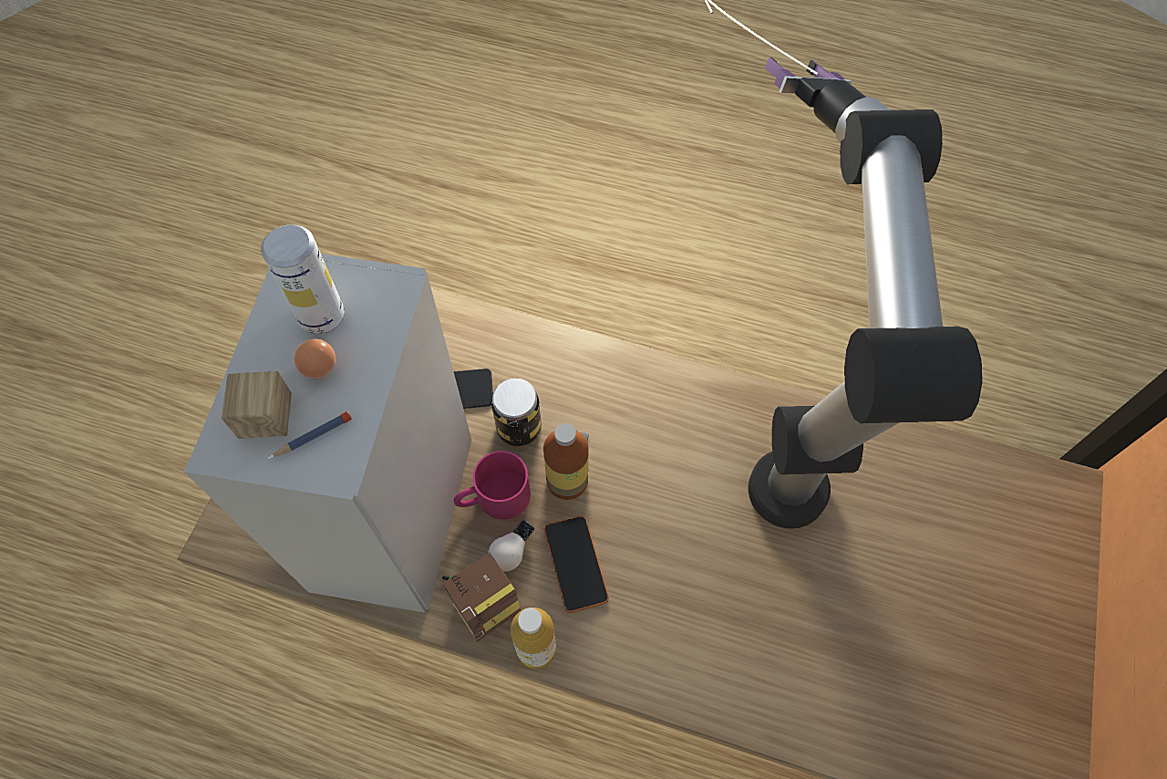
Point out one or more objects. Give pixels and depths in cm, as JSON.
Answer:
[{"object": "jar", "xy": [516, 411], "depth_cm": 134.3}, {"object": "ball", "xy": [314, 358], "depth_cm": 92.6}]

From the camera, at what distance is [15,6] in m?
3.05

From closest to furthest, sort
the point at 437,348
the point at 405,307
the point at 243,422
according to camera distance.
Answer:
the point at 243,422
the point at 405,307
the point at 437,348

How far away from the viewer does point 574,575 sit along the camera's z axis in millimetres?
1324

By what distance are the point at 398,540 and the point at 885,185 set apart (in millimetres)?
726

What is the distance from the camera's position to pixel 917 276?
36.33 inches

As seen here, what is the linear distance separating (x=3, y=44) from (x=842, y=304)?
2.90 m

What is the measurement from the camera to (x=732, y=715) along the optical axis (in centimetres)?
123.8

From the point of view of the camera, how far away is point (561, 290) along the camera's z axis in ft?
8.25

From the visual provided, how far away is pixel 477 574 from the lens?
1207 mm

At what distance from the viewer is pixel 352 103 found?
285.9cm

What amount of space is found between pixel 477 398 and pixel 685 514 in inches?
15.43

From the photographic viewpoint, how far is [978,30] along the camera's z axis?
3.02 meters

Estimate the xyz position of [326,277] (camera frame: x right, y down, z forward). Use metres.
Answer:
(-0.271, -0.118, 0.927)

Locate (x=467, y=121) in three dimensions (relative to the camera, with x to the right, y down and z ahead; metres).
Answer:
(-0.373, -0.858, 2.821)

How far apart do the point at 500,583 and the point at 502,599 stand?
0.073 feet

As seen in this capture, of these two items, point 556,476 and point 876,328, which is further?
point 556,476

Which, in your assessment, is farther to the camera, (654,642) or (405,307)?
(654,642)
